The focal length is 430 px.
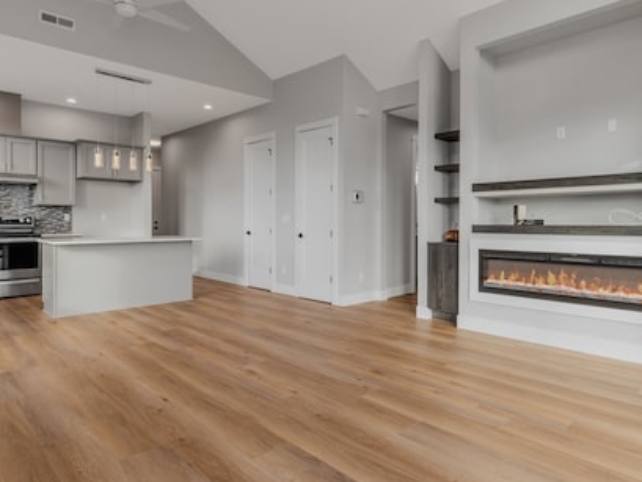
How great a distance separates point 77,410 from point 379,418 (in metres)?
1.75

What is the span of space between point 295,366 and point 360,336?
40.2 inches

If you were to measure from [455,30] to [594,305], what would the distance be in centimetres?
316

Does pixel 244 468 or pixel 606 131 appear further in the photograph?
pixel 606 131

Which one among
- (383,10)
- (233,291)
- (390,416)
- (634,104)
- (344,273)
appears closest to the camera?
(390,416)

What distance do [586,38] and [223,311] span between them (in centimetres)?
493

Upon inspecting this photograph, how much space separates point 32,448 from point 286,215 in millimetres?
4612

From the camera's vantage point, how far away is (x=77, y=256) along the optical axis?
5137 millimetres

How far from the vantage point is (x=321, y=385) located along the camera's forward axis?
2.94 m

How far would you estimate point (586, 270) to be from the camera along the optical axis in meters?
3.64

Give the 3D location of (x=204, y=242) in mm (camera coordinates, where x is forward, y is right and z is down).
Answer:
(8553, -2273, 13)

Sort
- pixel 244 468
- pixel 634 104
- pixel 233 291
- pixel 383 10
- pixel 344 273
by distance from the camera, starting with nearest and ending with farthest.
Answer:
pixel 244 468 → pixel 634 104 → pixel 383 10 → pixel 344 273 → pixel 233 291

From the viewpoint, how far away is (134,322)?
4.79 metres

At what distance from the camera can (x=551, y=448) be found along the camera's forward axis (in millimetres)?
2085

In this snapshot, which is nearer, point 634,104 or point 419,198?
point 634,104

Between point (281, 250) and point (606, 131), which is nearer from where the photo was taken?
point (606, 131)

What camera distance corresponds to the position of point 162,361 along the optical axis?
3.48 metres

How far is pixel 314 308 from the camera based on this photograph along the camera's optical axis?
17.9ft

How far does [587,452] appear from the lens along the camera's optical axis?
2.04 metres

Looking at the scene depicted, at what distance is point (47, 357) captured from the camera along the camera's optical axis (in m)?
3.63

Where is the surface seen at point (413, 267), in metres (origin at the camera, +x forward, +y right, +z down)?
(6.75, 1.48, 0.41)

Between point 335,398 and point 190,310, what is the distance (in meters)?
3.16

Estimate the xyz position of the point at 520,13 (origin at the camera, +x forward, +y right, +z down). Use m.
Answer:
(3.89, 1.91, -2.18)
